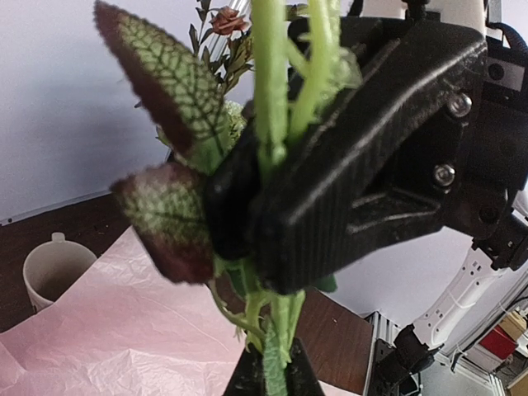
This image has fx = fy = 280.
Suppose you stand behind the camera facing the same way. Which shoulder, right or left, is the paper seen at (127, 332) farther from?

right

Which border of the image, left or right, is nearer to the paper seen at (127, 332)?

left

